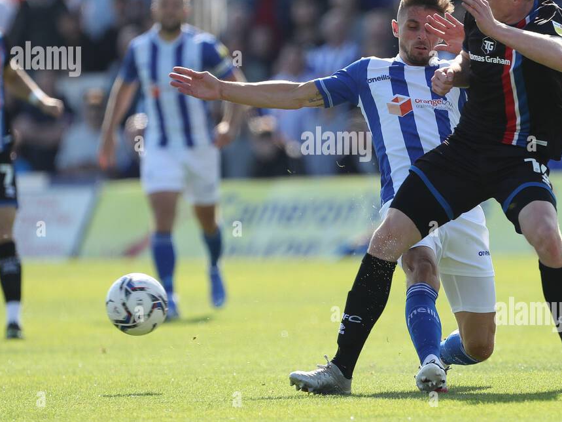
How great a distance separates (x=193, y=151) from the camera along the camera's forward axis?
13.4 meters

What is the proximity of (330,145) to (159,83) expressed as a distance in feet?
21.3

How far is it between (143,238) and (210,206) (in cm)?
624

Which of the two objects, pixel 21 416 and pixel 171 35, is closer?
pixel 21 416

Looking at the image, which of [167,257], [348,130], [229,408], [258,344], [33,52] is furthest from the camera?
[33,52]

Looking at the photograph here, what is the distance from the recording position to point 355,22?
66.6 ft

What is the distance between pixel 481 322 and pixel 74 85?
15.9 m

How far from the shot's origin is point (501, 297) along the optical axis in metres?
12.8

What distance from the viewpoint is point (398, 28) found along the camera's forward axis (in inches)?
312

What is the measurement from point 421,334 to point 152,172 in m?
6.26

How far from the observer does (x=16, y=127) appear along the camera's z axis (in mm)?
22314

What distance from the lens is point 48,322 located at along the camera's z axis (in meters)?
12.5

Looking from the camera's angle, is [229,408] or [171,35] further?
[171,35]

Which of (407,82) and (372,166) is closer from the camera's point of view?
(407,82)

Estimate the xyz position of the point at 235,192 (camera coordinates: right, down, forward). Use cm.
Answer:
(-64, -26, 1959)

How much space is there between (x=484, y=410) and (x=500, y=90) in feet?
5.77

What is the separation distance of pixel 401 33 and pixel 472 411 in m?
2.34

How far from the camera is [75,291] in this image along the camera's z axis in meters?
15.3

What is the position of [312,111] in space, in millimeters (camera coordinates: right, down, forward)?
(452, -1439, 20061)

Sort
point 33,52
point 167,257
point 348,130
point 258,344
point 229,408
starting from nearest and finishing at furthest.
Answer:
point 229,408, point 258,344, point 167,257, point 348,130, point 33,52

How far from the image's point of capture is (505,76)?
24.0 feet

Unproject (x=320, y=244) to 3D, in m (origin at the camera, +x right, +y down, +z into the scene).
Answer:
(0.54, 0.45, 18.79)

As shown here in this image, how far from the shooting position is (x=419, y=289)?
7595mm
